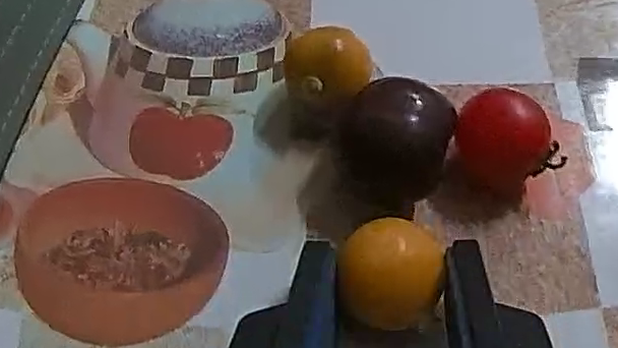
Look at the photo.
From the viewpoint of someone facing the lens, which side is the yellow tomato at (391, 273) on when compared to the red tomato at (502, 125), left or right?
right
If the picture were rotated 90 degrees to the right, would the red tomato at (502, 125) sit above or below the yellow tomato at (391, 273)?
below
